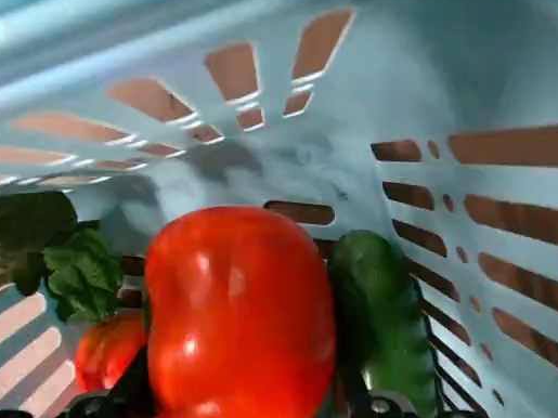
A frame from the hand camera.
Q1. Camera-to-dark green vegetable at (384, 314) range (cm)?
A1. 16.6 centimetres

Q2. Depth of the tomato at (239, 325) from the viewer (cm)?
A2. 12.6 centimetres

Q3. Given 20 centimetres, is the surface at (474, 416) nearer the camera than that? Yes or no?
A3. Yes

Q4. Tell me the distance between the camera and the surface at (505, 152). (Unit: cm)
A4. 9.1 centimetres

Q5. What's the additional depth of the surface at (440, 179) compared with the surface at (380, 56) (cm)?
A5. 3.0 centimetres

